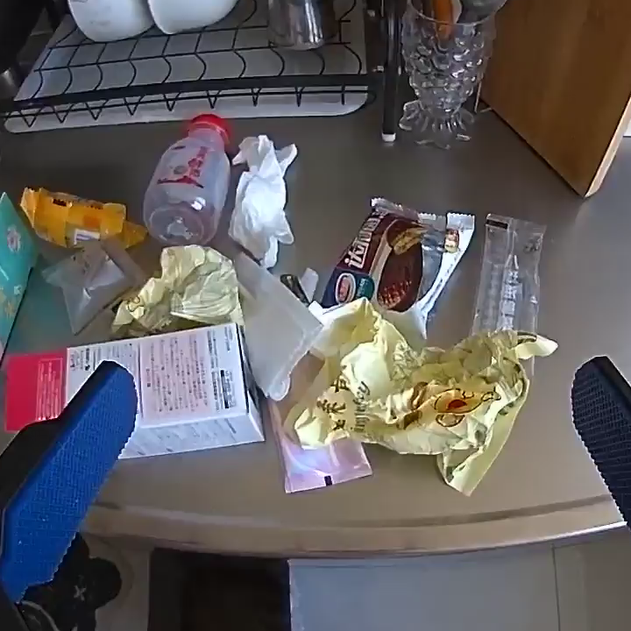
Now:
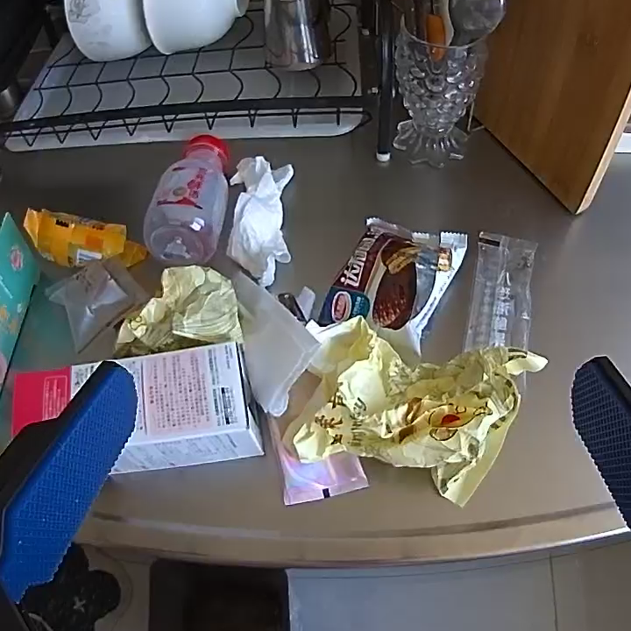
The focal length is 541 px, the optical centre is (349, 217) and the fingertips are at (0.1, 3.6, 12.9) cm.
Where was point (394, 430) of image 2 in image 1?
[399, 416]
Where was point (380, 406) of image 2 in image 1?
[385, 390]
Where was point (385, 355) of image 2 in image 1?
[389, 338]
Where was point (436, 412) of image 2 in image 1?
[442, 397]
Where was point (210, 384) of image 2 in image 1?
[209, 367]
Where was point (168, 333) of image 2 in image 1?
[167, 314]
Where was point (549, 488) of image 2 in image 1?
[554, 478]
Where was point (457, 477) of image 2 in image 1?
[463, 464]
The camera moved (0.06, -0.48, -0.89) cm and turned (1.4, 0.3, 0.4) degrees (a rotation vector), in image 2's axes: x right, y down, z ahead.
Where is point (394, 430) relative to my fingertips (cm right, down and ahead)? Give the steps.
In image 1: (399, 416)
Lens distortion: small
With the camera's turn undone = (399, 416) rotated by (-1.4, -0.3, -0.4) degrees = (398, 431)
Shift in x = 398 - 394 = 4 px, too small to triangulate
Estimated depth: about 28.0 cm
Right of the camera: about 2.5 cm
Down from the camera: about 11.7 cm
From the fingertips = (right, down, depth) - fingertips = (2.5, 11.7, 28.0) - (0.1, 3.6, 12.9) = (2.4, 8.1, 15.1) cm
Between the fingers? no
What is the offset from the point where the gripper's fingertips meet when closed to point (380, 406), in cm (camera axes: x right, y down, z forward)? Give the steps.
In image 1: (385, 390)
Lens distortion: small
With the camera's turn undone = (385, 390) rotated by (-1.4, -0.3, -0.4) degrees = (384, 404)
Shift in x = 384 - 380 = 4 px, too small to triangulate
Estimated depth: about 30.0 cm
Right of the camera: about 1.8 cm
Down from the camera: about 10.9 cm
From the fingertips = (right, down, depth) - fingertips = (1.8, 10.9, 30.0) - (0.1, 3.6, 12.9) = (1.7, 7.3, 17.1) cm
Between the fingers? no
